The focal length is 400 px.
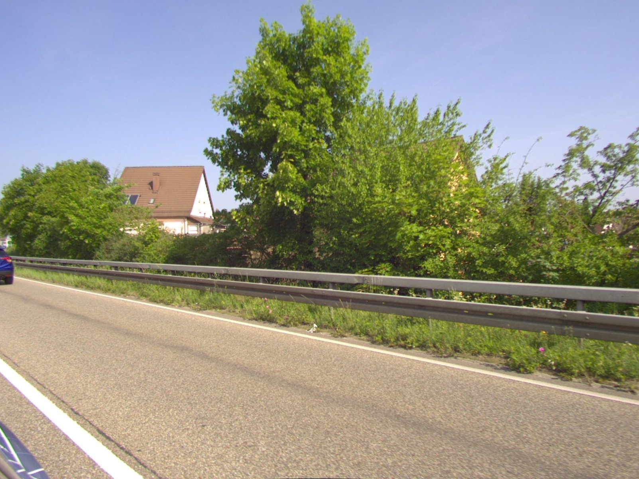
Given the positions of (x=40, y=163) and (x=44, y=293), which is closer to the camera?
(x=44, y=293)

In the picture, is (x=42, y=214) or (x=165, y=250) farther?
(x=42, y=214)

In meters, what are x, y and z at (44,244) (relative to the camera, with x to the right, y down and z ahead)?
(-17.29, 0.30, 25.03)

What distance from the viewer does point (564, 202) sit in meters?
7.28

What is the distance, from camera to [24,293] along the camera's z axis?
1311 cm

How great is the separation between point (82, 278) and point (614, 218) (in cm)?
1661

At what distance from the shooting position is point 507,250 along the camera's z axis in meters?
7.40

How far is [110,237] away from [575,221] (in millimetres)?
19914

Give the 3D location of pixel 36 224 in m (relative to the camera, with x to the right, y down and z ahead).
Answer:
(-18.85, -0.99, 26.61)

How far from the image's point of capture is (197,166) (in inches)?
1932

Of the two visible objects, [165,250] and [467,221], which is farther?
[165,250]

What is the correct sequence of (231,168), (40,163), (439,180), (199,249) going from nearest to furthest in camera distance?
(439,180)
(231,168)
(199,249)
(40,163)

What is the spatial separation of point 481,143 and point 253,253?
28.1ft

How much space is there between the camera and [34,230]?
2562cm

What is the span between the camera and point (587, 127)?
325 inches

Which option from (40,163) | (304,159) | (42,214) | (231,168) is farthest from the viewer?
(40,163)

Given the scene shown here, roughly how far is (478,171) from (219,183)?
257 inches

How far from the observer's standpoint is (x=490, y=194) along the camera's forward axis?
8170 mm

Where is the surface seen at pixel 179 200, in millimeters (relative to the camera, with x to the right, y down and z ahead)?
(-15936, -4236, 45218)

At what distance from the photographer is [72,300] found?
36.1 feet

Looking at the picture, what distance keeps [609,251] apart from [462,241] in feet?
8.31

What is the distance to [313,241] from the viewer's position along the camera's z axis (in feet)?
39.6

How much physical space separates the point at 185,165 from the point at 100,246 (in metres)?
31.9
